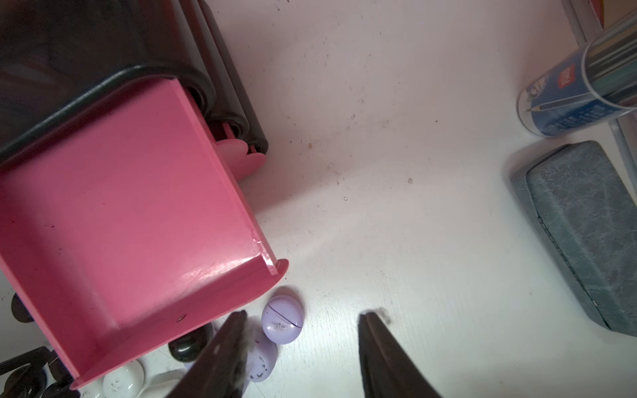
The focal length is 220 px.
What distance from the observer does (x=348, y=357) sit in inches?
10.36

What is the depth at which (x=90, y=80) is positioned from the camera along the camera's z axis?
101mm

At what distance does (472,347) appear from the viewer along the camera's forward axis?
0.247 m

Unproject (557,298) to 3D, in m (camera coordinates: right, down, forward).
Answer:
(0.268, 0.101, 0.240)

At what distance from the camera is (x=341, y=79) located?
29.2cm

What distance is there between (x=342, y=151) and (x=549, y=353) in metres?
0.303

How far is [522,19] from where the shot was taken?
26.8 cm

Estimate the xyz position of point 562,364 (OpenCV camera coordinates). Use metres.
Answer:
(0.269, 0.163, 0.235)

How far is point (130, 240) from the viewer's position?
15.0cm

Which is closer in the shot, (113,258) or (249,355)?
(113,258)

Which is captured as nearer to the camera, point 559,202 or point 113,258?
point 113,258

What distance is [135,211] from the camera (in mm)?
146

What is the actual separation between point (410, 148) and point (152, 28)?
261 millimetres

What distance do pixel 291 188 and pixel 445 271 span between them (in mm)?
205

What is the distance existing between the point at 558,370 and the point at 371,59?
0.387 meters

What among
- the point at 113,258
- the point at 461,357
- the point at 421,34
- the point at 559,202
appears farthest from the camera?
the point at 421,34

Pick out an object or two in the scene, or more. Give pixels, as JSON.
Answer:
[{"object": "grey case", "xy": [586, 234]}]

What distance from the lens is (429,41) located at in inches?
11.04
